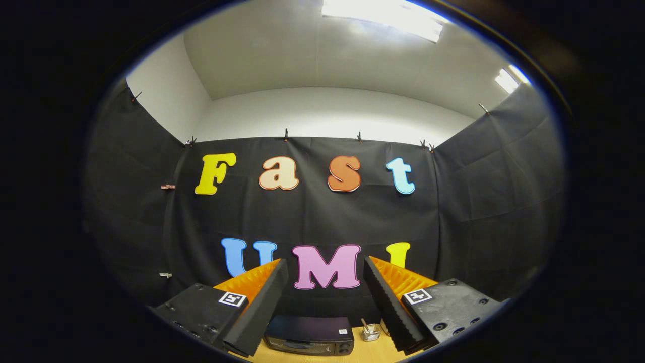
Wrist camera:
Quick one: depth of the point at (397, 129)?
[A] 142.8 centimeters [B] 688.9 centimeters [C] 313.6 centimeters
[A] 142.8 centimeters
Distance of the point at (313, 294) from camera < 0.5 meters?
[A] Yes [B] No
[B] No
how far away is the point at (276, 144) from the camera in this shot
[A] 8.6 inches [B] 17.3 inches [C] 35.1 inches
[C] 35.1 inches
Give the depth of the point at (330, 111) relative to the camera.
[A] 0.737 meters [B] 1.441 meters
[B] 1.441 meters
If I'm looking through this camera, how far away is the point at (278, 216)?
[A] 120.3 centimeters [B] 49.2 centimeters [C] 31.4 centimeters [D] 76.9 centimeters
[D] 76.9 centimeters
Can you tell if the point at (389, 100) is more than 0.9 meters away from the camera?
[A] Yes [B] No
[A] Yes
